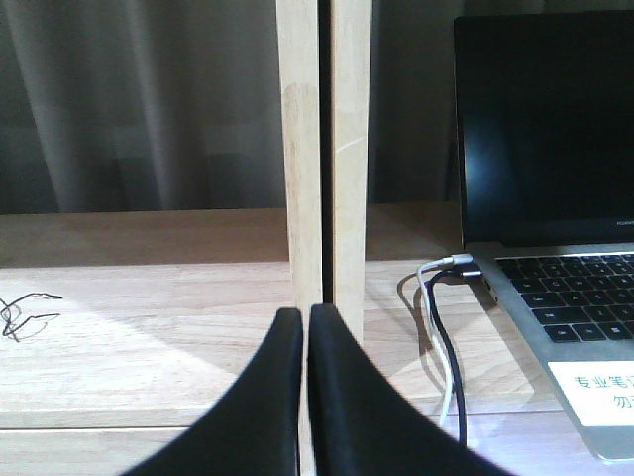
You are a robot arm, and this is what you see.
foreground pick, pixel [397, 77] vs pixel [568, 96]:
Pixel [568, 96].
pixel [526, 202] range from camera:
18.3 inches.
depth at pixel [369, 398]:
3.1 inches.
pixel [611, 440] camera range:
10.7 inches.
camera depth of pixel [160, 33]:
23.0 inches.
